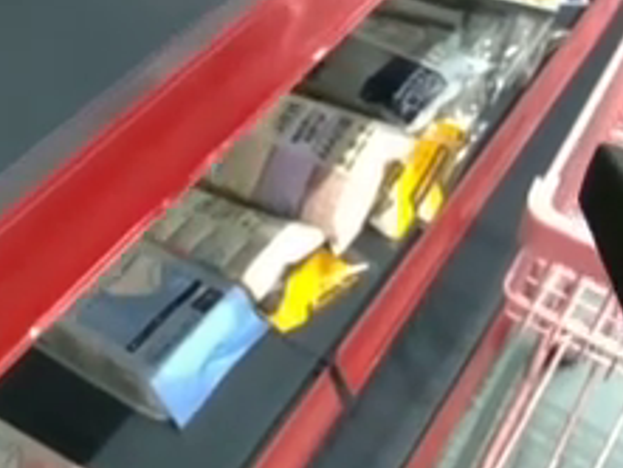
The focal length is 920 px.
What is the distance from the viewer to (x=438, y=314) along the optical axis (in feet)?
4.32

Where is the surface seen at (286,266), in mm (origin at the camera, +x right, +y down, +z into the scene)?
(-24, 28, 786)

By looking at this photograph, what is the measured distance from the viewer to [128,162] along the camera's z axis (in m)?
0.30

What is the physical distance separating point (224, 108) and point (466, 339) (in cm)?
100.5

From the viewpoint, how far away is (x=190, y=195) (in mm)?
843

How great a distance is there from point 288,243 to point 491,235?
2.225 feet

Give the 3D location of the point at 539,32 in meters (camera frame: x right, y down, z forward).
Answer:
(0.251, -0.226, 1.088)

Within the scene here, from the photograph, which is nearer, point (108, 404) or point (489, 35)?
point (108, 404)

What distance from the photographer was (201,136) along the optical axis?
0.34 metres

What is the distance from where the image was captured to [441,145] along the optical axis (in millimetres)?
883

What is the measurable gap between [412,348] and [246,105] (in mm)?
952

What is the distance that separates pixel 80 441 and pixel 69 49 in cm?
44.0

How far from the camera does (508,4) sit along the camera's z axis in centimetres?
113.0

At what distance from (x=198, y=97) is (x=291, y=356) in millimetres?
457

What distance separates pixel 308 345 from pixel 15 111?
1.668 feet

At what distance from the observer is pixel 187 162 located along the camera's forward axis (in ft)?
1.08

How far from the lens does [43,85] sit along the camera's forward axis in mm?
299

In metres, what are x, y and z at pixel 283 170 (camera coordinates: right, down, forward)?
(-0.028, -0.056, 0.840)

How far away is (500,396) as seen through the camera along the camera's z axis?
1371 mm
